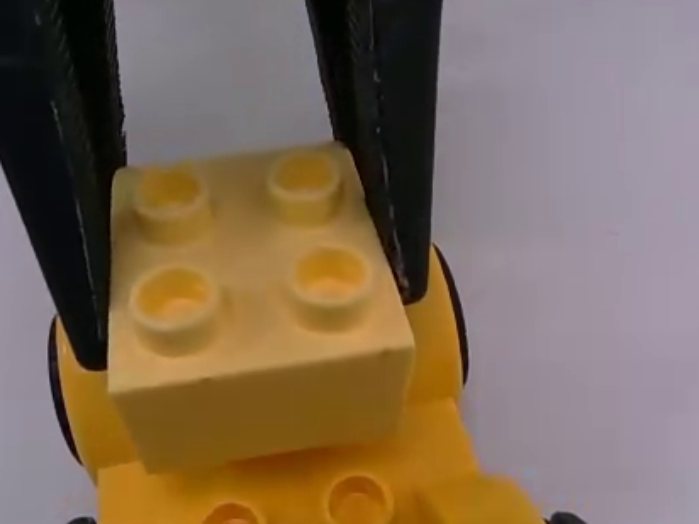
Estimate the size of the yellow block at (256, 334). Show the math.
Physical span ~ 4.0 cm
Opposite edges: (236, 157), (271, 454)
Span in the image = sqrt((271 - 236)**2 + (454 - 157)**2) = 299 px
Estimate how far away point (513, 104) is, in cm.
16.2
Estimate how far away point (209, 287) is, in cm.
7.6
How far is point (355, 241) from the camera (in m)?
0.084
